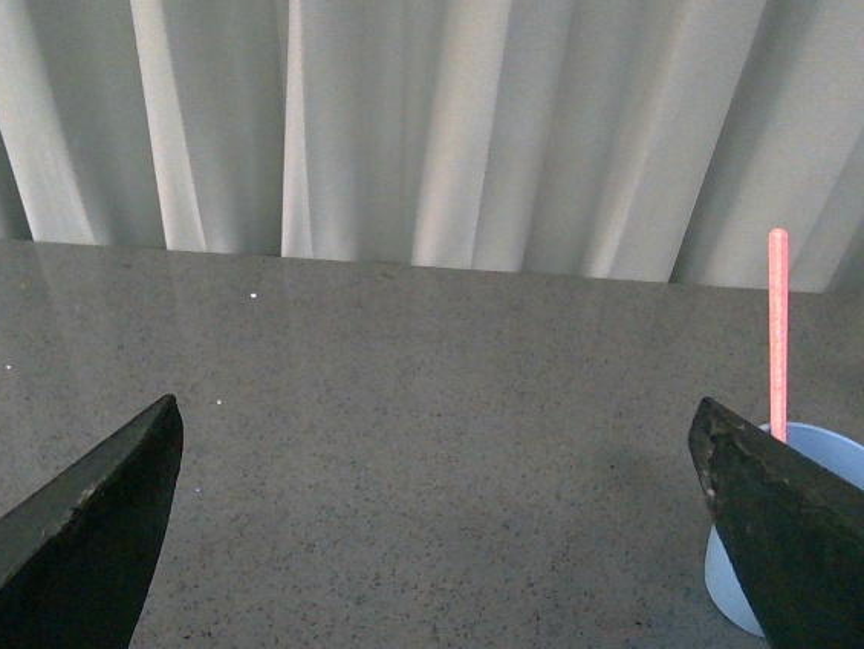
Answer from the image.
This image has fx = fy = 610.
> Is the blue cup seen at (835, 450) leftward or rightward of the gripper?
right
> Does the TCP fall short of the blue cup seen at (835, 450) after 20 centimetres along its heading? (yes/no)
no
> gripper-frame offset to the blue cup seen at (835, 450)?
right 24.6 centimetres / down 17.4 centimetres / forward 16.7 centimetres
